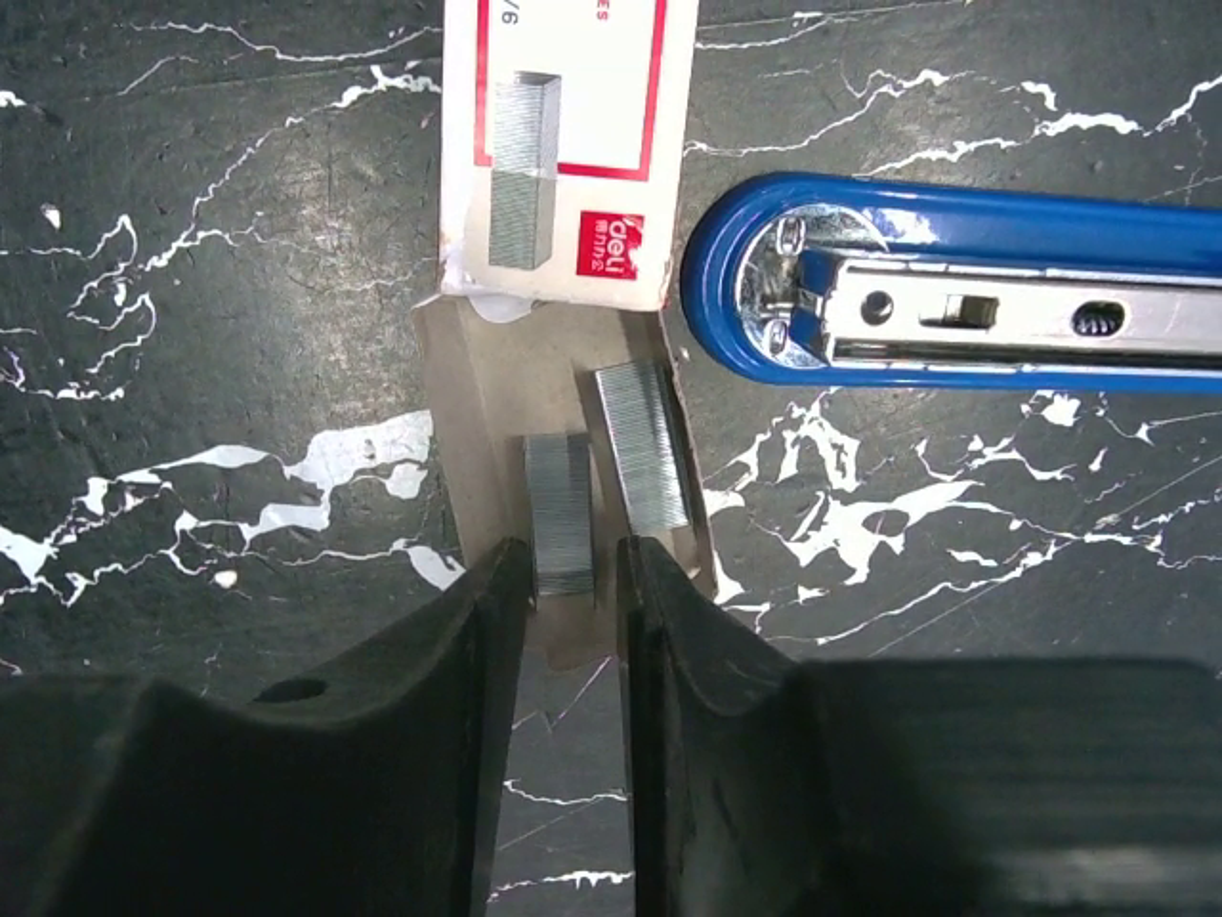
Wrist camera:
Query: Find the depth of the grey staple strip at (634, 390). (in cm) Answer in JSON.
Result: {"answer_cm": 14.3}
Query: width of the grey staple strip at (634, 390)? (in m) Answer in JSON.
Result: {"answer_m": 0.011}
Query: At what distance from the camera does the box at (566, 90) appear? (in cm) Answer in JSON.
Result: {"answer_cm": 11.0}
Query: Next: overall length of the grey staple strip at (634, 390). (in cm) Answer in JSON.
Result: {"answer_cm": 3.4}
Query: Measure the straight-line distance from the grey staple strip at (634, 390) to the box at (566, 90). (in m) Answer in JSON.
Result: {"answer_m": 0.054}
